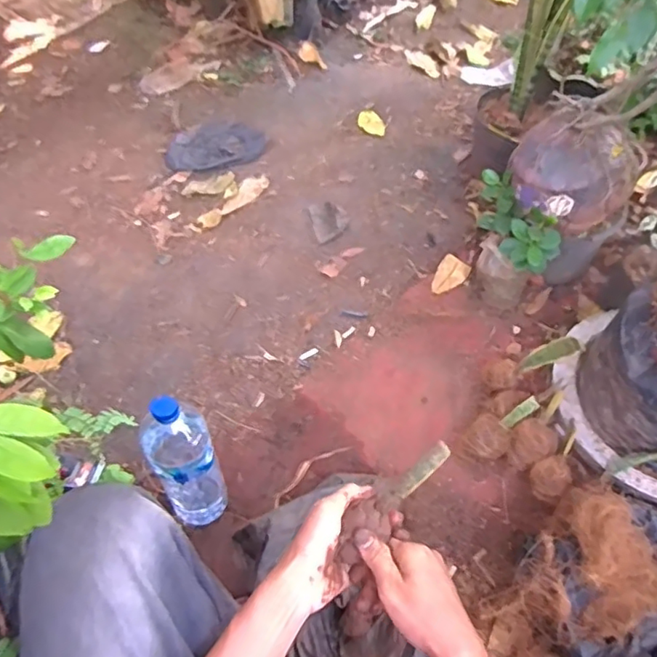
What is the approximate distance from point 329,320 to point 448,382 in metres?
0.262

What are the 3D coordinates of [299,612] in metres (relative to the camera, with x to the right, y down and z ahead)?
(-0.025, 0.244, 0.488)

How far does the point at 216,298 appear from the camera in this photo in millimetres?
1176

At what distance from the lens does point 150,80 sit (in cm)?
156.8

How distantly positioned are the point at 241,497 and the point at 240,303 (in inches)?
15.77

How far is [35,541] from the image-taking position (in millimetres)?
466

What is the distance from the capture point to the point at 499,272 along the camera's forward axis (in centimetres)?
106.8

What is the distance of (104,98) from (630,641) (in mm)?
1689

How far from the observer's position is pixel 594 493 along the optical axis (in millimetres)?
752

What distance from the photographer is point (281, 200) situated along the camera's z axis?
1324mm

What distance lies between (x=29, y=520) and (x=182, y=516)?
1.558 feet

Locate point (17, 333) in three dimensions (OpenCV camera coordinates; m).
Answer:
(-0.267, 0.006, 0.523)

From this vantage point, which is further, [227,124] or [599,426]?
[227,124]

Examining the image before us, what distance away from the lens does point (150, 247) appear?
1.266 metres

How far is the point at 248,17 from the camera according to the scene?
170.9cm

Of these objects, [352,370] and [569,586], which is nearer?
[569,586]

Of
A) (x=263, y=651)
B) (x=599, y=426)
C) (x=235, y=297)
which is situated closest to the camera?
(x=263, y=651)

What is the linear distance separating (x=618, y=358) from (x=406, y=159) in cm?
78.7

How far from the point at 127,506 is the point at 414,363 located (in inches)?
26.75

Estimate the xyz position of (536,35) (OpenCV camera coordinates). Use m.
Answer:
(0.412, -0.575, 1.146)

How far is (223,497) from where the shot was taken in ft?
2.983

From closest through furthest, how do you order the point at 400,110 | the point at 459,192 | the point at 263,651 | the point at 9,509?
the point at 9,509 < the point at 263,651 < the point at 459,192 < the point at 400,110
